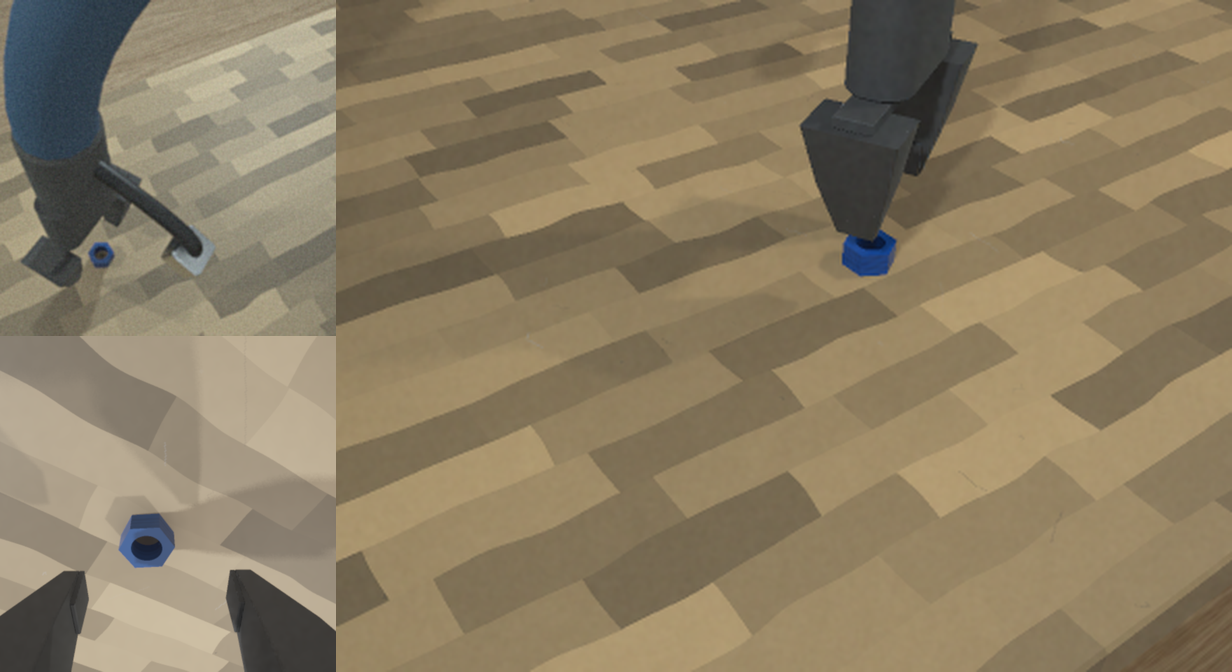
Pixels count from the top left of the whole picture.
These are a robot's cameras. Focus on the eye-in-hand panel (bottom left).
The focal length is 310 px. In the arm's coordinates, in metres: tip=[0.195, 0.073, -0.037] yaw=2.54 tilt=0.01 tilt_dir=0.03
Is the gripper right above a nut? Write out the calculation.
Nut: pixel (145, 551)
Spot straight below the gripper: (157, 536)
Gap right in the picture ≈ -0.007 m
Gap up in the picture ≈ -0.006 m
Picture right, in the arm's axes = (cos(yaw), sin(yaw)) = (cos(2.54), sin(2.54)) = (-0.824, 0.566)
Picture up, in the arm's axes = (-sin(yaw), cos(yaw)) = (-0.566, -0.824)
Move = gap right × picture right + gap up × picture up = -0.007 × (-0.824, 0.566) + (-0.006) × (-0.566, -0.824) = (0.009, 0.001) m
New position = tip + move = (0.195, 0.073) + (0.009, 0.001) = (0.204, 0.074) m
Length of the move = √(0.009² + 0.001²) = 0.009 m
Lined up (within 0.02 m)? 0.009 < 0.02, so yes
